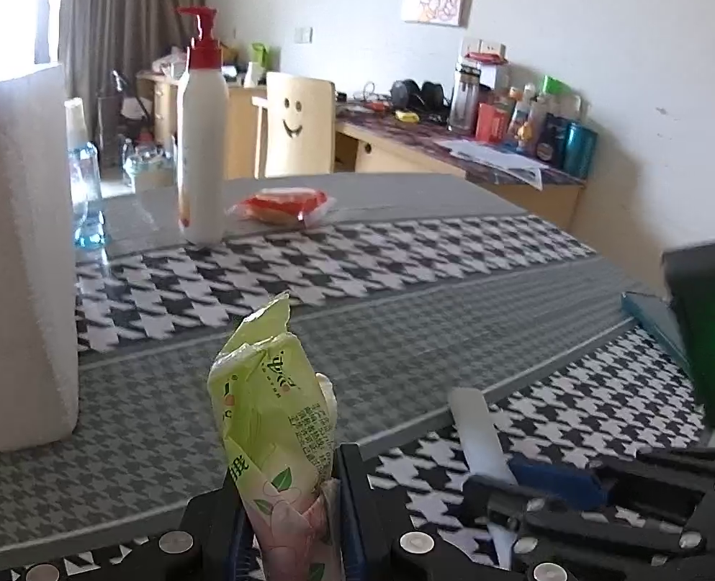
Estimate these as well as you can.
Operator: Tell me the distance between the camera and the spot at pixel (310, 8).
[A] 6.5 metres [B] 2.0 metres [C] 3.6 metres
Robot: [B]
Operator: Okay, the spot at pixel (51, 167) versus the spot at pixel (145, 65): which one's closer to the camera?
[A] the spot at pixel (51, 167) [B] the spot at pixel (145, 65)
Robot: [A]
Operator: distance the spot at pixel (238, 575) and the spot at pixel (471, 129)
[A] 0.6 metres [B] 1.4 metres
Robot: [B]
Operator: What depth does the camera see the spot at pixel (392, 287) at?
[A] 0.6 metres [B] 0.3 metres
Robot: [B]
